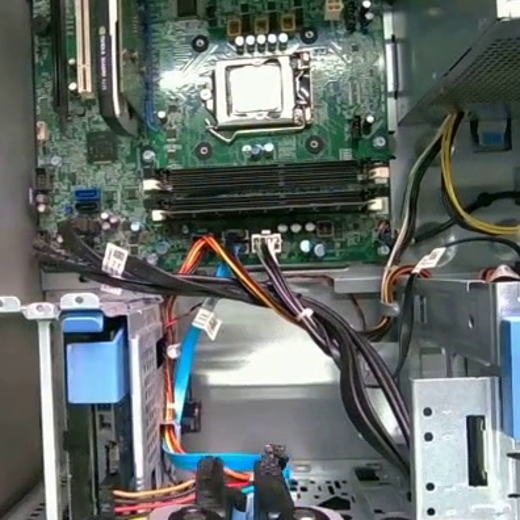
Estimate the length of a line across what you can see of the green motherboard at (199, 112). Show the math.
Actual size ≈ 24.3 cm
Opposite edges: (37, 112), (386, 112)
Size in pixels = 386 - 37 = 349 px
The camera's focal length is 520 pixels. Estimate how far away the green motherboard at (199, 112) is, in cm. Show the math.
Depth = focal length × actual size / size in pixels = 520 × 24.3 / 349 = 36.2 cm
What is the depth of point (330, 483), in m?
0.351
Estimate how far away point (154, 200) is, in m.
0.347
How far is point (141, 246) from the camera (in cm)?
36.3
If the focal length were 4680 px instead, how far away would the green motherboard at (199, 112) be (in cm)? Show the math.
Depth = focal length × actual size / size in pixels = 4680 × 24.3 / 349 = 325.9 cm
